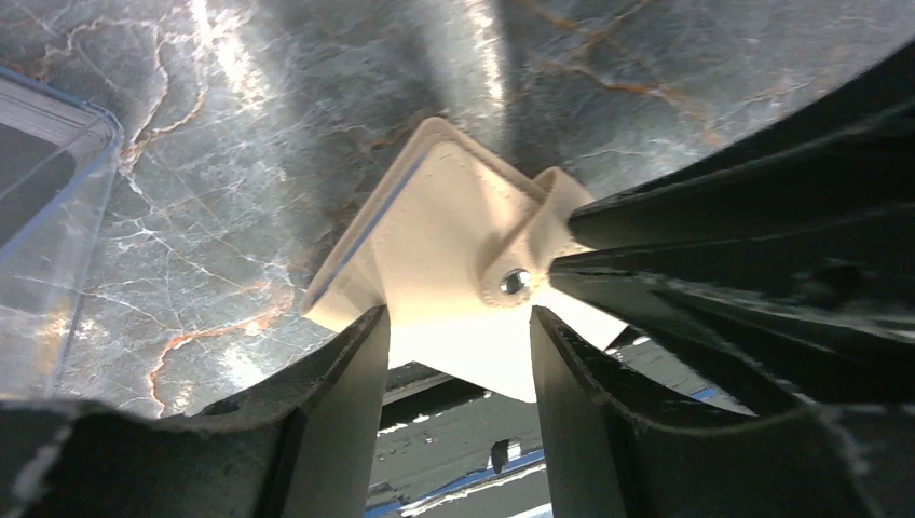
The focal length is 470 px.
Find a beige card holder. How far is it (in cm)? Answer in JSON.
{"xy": [455, 237], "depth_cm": 14.0}
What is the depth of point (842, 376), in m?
0.10
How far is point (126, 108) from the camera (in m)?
0.12
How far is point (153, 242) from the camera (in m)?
0.14
